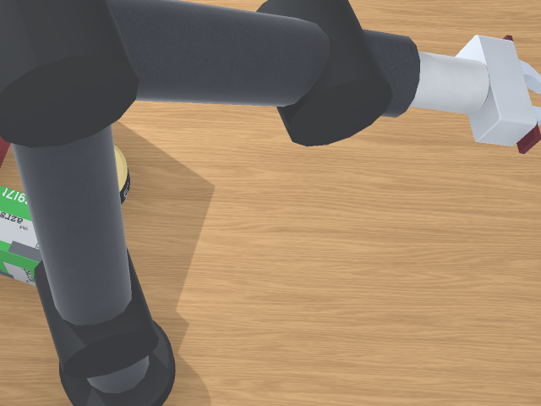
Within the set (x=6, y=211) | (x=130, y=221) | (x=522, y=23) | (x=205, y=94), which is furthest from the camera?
(x=522, y=23)

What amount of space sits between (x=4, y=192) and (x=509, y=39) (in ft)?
1.679

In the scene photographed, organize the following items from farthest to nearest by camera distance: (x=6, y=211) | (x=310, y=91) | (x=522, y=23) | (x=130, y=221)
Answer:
(x=522, y=23) > (x=130, y=221) > (x=6, y=211) > (x=310, y=91)

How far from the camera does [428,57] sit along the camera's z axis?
908 millimetres

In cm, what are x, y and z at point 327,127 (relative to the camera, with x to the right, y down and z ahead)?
(4.2, -5.6, 87.6)

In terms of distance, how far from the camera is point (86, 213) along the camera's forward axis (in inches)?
30.98

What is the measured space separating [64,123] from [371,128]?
2.166 ft

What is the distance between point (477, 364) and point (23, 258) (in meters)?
0.453

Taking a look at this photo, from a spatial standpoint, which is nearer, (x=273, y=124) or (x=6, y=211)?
(x=6, y=211)

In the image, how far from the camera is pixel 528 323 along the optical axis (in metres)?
1.178

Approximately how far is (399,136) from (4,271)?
17.24 inches

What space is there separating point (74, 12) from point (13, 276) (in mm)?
616

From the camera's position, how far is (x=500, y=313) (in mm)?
1183

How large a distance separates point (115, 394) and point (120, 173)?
0.770 feet

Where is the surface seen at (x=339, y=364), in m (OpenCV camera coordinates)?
(0.068, 0.159, 1.160)

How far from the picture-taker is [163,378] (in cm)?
111.8

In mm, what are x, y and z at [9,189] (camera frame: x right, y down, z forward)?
(-257, -13, 1166)

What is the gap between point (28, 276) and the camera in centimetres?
117.8

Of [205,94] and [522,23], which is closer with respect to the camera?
[205,94]

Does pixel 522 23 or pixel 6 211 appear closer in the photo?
pixel 6 211

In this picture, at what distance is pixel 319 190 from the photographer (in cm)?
124.6

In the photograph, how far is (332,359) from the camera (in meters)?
1.163

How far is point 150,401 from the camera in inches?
43.72
